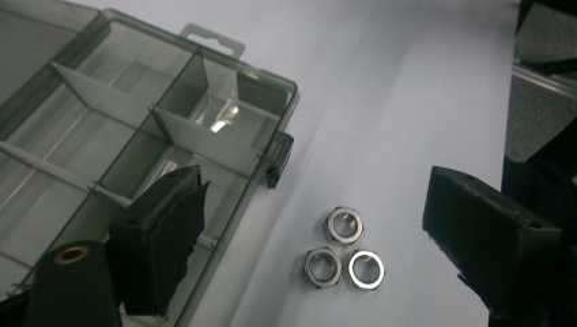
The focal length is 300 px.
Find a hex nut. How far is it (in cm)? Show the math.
Position in the image: (323, 254)
Opposite edges: (317, 248), (327, 286)
Span in pixels = sqrt((327 - 317)^2 + (286 - 248)^2) = 39 px
Physical span ≈ 2.0 cm
Depth = focal length * physical span / span in pixels = 300 * 2.0 / 39 = 15.4 cm
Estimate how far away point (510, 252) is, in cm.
6.3
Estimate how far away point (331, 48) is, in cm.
23.7
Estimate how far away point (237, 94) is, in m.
0.20
